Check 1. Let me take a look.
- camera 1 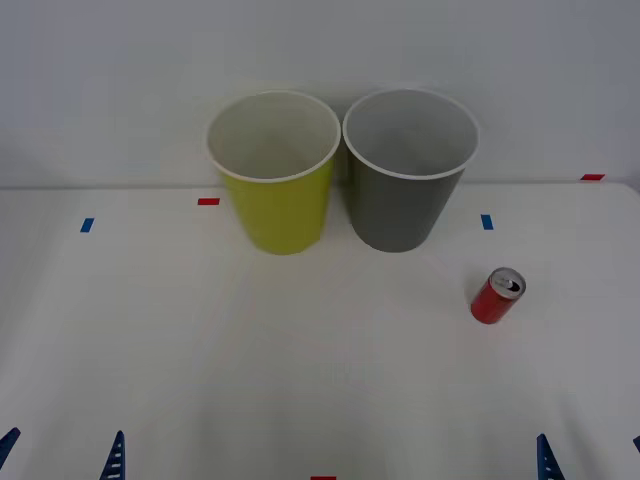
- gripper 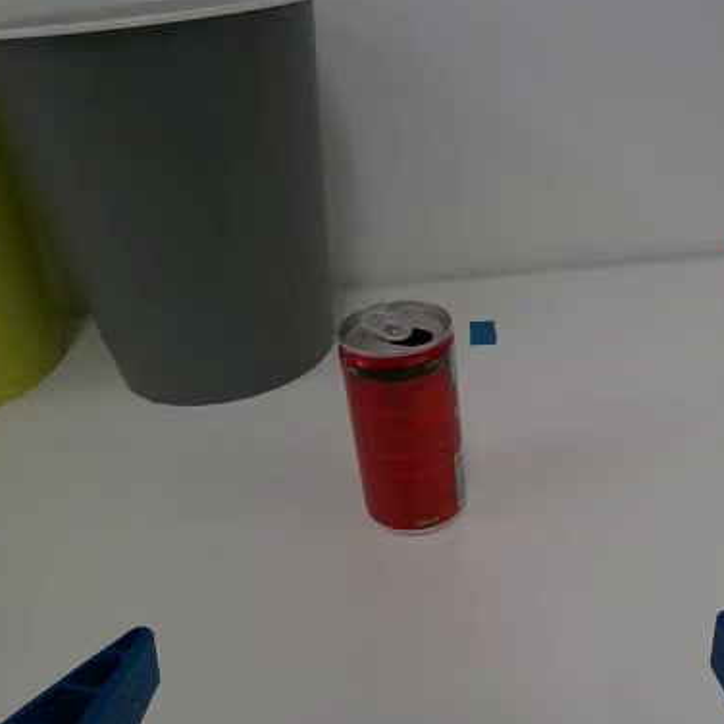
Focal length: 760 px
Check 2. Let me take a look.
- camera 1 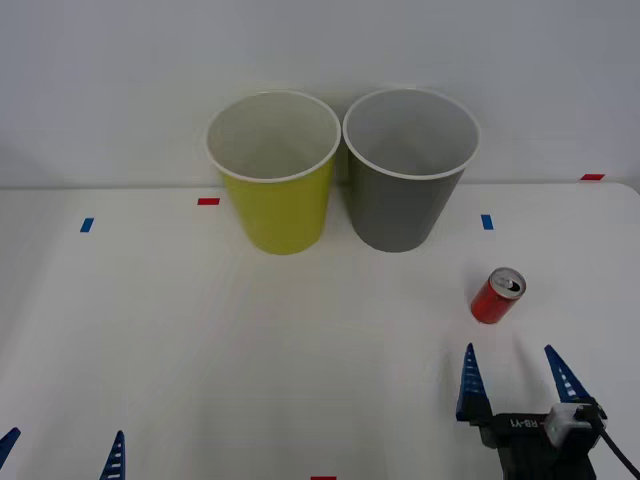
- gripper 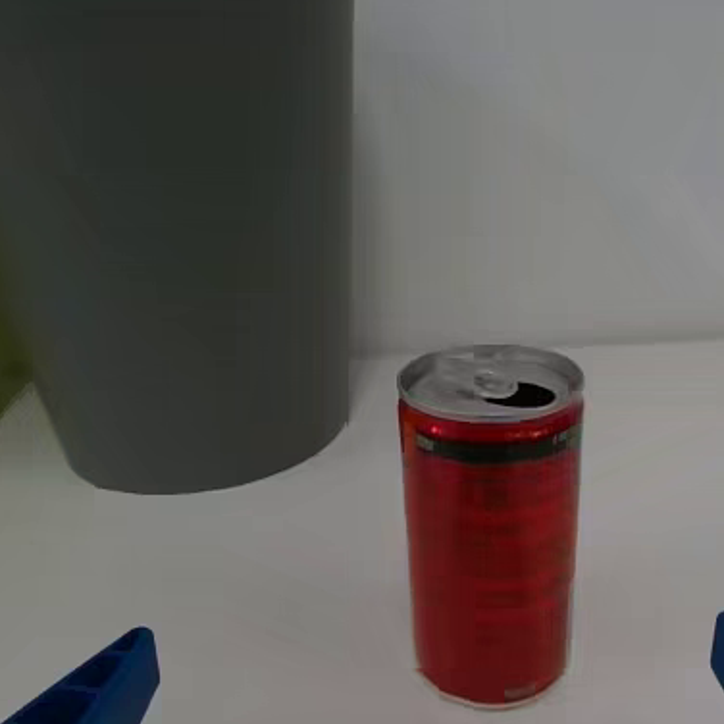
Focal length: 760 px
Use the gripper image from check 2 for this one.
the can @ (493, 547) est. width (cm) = 4.8
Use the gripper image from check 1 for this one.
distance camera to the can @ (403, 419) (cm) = 33.2
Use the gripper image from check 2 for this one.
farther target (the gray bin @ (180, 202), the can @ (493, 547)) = gray bin
